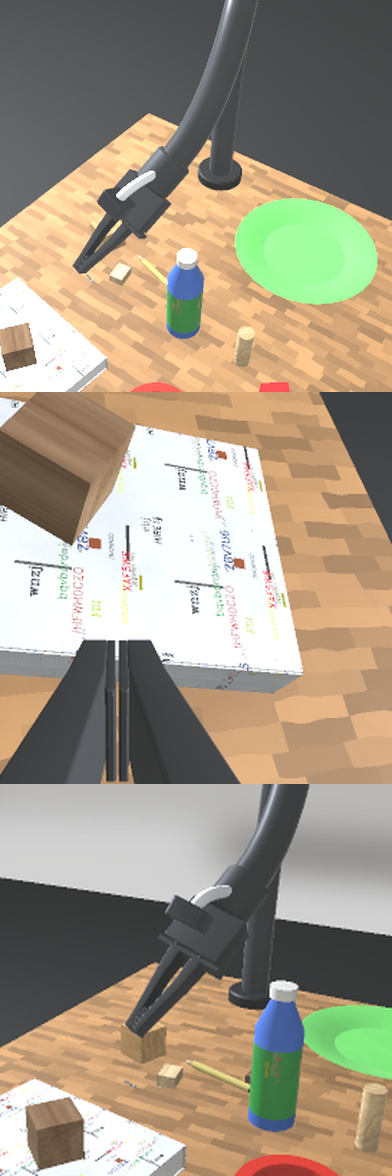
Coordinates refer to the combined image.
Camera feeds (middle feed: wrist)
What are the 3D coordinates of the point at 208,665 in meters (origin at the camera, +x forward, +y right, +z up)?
(0.233, 0.005, -0.036)

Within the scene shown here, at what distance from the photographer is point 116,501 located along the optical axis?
261 millimetres

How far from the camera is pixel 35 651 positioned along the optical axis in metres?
0.20

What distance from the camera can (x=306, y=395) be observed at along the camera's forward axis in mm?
434

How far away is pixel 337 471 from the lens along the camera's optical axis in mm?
396

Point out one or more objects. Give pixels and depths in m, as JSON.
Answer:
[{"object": "block", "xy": [59, 460], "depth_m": 0.202}, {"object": "book", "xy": [33, 589], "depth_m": 0.216}]

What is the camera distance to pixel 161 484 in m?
0.28

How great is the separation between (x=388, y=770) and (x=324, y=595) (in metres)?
0.11

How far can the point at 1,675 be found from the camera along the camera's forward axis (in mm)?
219

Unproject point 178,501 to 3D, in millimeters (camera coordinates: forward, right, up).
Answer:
(278, -11, 47)

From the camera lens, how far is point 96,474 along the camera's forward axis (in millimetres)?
206

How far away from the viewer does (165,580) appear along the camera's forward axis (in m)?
0.25
